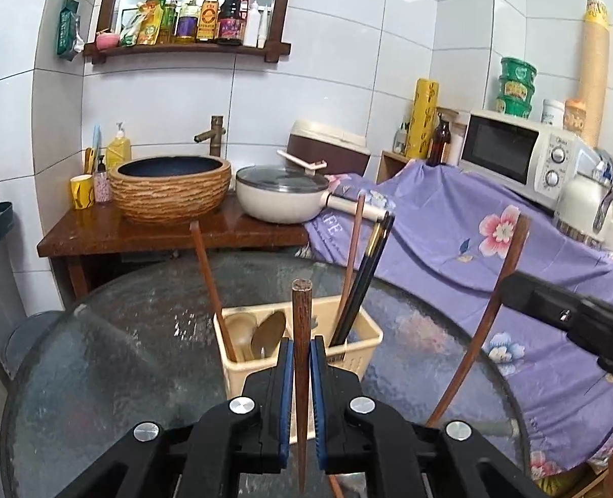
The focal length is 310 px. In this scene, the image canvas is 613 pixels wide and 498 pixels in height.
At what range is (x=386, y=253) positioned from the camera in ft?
2.885

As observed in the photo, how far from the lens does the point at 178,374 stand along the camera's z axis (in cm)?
37.8

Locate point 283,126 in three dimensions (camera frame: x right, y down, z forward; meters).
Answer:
(-0.092, -0.493, 1.186)

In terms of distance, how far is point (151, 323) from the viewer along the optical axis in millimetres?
461

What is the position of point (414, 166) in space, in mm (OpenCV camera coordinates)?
(424, -325, 1142)

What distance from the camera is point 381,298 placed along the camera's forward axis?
2.045 feet

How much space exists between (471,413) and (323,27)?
133.7 cm

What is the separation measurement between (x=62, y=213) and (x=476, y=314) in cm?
129.2

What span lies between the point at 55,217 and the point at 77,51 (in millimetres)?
532

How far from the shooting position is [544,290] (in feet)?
0.379

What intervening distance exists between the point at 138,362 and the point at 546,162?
3.571 ft

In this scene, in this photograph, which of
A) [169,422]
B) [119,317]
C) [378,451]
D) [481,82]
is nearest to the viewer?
[378,451]

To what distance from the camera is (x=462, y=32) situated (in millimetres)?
1002

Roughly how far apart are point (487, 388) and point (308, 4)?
4.487 feet

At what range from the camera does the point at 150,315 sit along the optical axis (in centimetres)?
47.6

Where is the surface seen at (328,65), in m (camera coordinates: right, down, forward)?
(0.090, -0.757, 1.119)

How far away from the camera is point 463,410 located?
368 millimetres

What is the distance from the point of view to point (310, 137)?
1.009m

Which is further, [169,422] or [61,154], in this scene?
[61,154]

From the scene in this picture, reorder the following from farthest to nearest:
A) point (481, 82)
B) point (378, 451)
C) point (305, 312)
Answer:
point (481, 82) > point (305, 312) > point (378, 451)

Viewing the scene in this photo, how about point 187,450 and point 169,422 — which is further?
point 169,422

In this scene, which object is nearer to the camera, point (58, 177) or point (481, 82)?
point (58, 177)

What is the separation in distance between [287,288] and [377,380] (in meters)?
0.269
